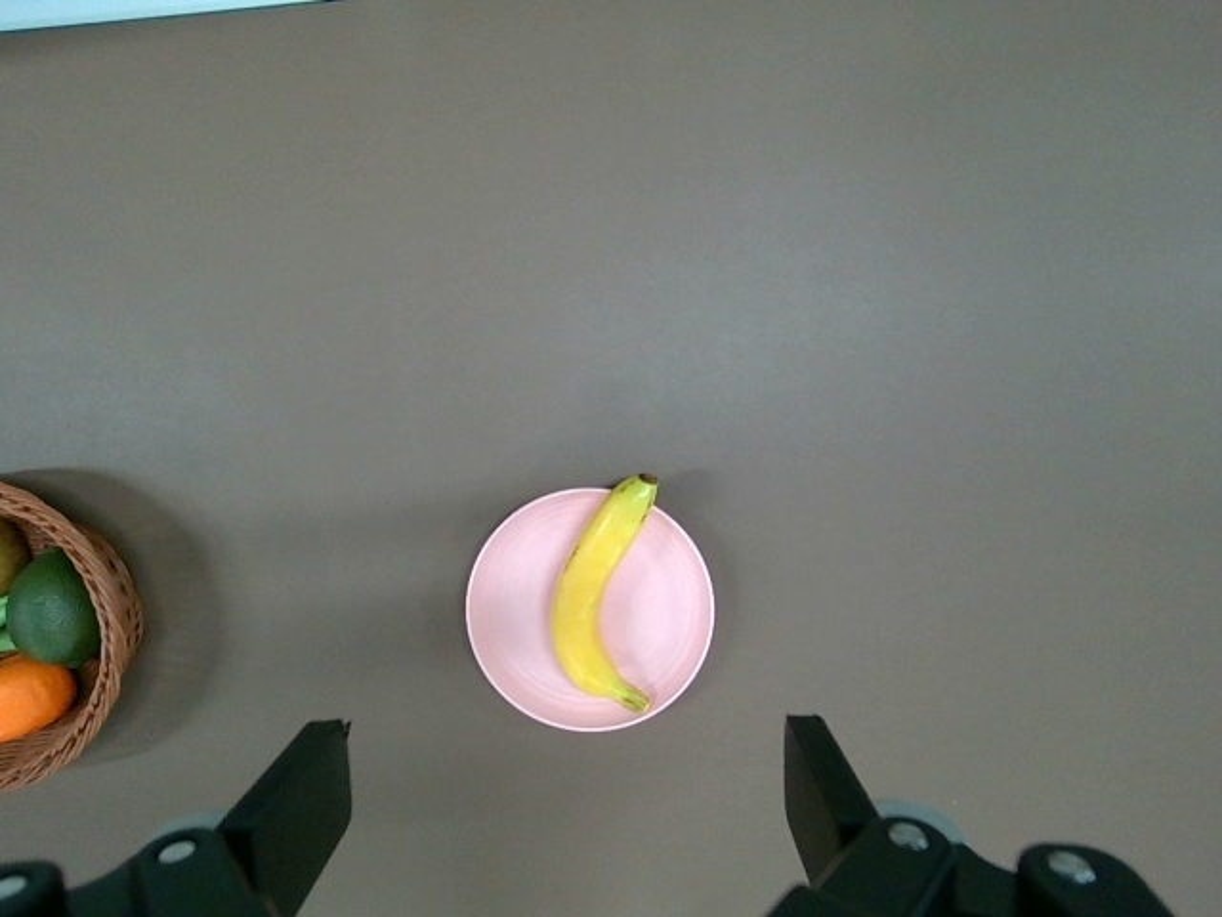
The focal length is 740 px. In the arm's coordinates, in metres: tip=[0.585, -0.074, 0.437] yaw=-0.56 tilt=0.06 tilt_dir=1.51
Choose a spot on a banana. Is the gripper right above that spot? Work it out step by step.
Banana: at (613, 530)
Spot straight below the gripper: (612, 508)
Offset right in the image ≈ 0.001 m
Offset up in the image ≈ -0.016 m
Image right, in the arm's axes = (cos(yaw), sin(yaw)) = (cos(-0.56), sin(-0.56)) = (0.847, -0.531)
Image up, in the arm's axes = (-sin(yaw), cos(yaw)) = (0.531, 0.847)
Move = offset right × image right + offset up × image up = 0.001 × (0.847, -0.531) + (-0.016) × (0.531, 0.847) = (-0.008, -0.014) m
Goal = tip + move = (0.585, -0.074) + (-0.008, -0.014) = (0.577, -0.088) m
Distance to move = √((-0.008)² + (-0.014)²) = 0.016 m
Lined up (within 0.02 m)? 0.016 < 0.02, so yes
